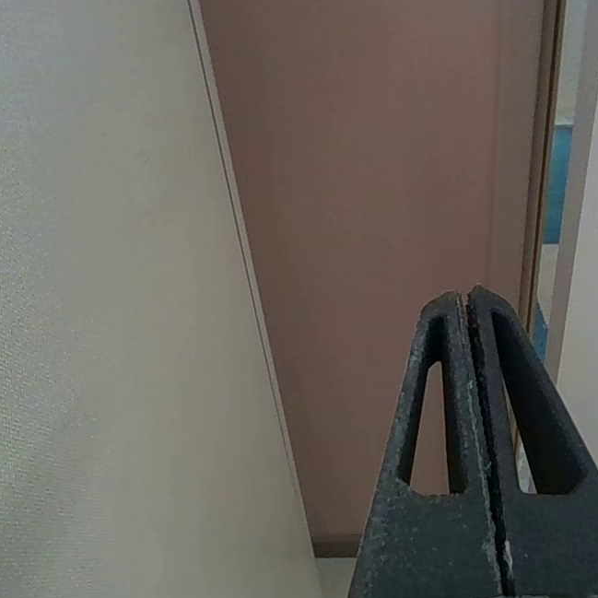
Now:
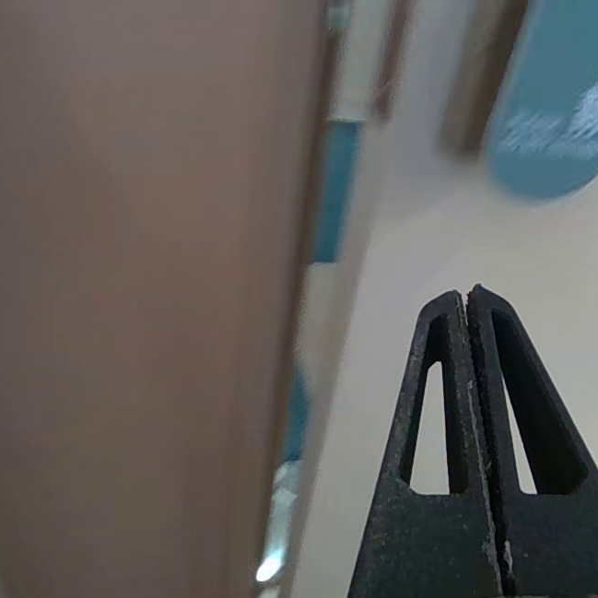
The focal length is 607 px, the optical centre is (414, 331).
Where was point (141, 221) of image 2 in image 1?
[404, 51]
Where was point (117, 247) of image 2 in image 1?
[384, 80]
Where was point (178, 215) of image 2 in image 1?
[436, 43]
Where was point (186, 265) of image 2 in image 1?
[442, 101]
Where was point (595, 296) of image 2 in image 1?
out of view
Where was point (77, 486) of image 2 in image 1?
[342, 351]
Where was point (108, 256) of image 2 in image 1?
[376, 90]
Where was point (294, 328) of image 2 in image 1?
[544, 143]
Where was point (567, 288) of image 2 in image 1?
out of view
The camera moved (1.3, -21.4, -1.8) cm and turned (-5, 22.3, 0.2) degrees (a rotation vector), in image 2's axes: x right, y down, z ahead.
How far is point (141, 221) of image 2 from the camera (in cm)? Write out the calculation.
Same point in image 1: (404, 51)
Lens distortion: small
Without the rotation = (404, 51) rotated by (5, -22.3, -0.2) degrees = (145, -46)
Disparity in y = -46 − 221 = -267 px
Pixels from centre = -46 − 331 = -377 px
Depth = (focal length × move down − pixels from centre × move ahead) ÷ disparity = (607 × (-21.4) − (-377) × (-1.8)) ÷ (-267) = (-12989.8 − 678.6) ÷ (-267) = -13668.4 ÷ (-267) = 51.2 cm
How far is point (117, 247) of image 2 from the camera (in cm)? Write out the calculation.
Same point in image 1: (384, 80)
Lens distortion: small
Without the rotation = (384, 80) rotated by (5, -22.3, -0.2) degrees = (121, -16)
Disparity in y = -16 − 247 = -263 px
Pixels from centre = -16 − 331 = -347 px
Depth = (focal length × move down − pixels from centre × move ahead) ÷ disparity = (607 × (-21.4) − (-347) × (-1.8)) ÷ (-263) = (-12989.8 − 624.6) ÷ (-263) = -13614.4 ÷ (-263) = 51.8 cm
